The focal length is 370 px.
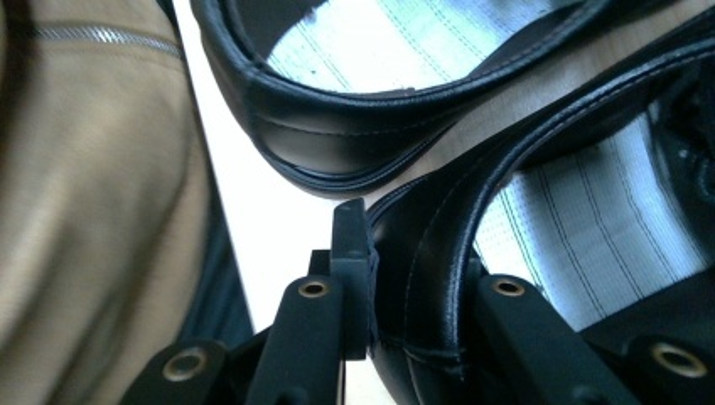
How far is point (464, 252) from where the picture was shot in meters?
0.074

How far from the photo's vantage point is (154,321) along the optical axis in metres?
0.226

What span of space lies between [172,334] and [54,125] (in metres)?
0.139

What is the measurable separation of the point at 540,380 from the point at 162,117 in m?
0.218

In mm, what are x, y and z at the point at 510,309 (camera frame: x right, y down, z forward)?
(28, 19, 66)

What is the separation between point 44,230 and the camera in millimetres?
171

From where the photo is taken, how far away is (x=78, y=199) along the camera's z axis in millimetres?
180

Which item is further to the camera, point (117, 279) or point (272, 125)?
point (117, 279)

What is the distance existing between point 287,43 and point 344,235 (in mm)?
88

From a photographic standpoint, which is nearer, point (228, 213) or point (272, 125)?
point (272, 125)

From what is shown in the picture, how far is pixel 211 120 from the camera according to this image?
0.577 ft

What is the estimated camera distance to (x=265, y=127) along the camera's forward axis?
91 millimetres

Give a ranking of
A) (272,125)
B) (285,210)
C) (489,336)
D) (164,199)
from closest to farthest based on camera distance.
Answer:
(489,336) < (272,125) < (285,210) < (164,199)

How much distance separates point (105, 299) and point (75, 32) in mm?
141

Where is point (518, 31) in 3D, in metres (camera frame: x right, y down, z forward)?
(0.062, -0.065, 0.139)

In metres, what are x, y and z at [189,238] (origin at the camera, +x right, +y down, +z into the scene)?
(-0.107, 0.023, 0.234)

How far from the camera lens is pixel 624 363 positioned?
58 mm

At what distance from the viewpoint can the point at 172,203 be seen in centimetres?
22.2

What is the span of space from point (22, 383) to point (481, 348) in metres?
0.224

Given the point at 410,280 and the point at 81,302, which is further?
the point at 81,302

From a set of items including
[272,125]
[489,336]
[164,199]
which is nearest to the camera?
[489,336]

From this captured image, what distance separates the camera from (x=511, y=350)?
58mm

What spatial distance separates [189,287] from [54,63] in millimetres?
143
